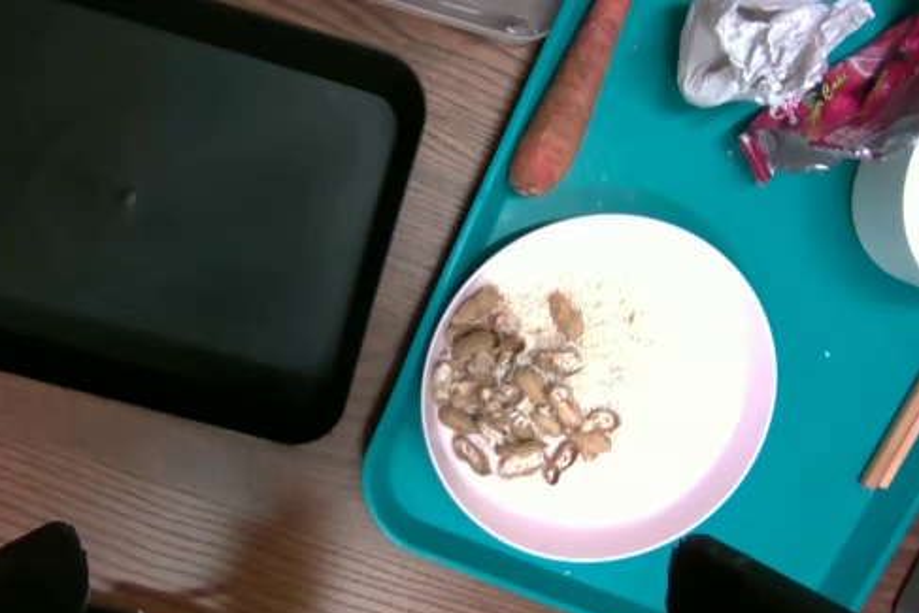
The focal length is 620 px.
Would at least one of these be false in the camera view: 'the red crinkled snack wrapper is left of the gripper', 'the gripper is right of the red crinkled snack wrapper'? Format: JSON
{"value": "yes"}
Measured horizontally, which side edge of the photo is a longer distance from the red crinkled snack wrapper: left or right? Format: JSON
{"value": "left"}
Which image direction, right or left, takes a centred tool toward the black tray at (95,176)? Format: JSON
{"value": "left"}
